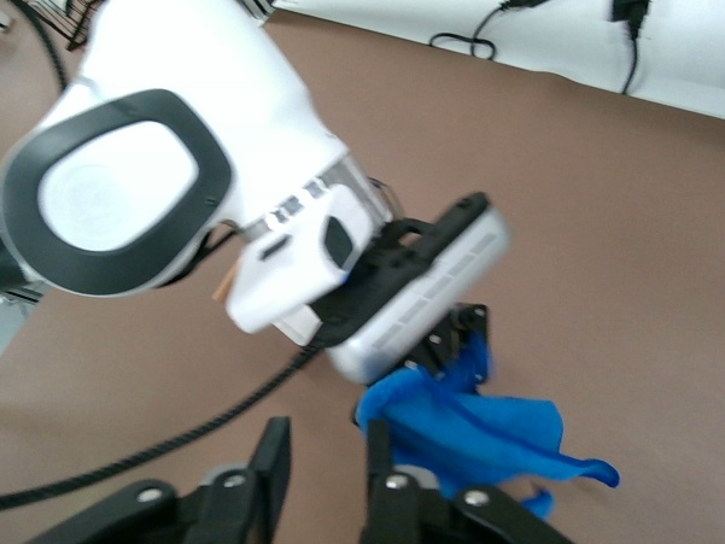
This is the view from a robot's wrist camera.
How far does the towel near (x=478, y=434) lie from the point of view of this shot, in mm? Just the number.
198
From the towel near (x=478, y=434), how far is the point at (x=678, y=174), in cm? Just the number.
49.1
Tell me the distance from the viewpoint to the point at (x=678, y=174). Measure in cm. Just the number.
53.2
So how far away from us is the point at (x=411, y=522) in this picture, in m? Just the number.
0.098
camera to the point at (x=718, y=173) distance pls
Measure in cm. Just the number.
51.2
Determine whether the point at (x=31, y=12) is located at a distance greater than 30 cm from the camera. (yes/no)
yes
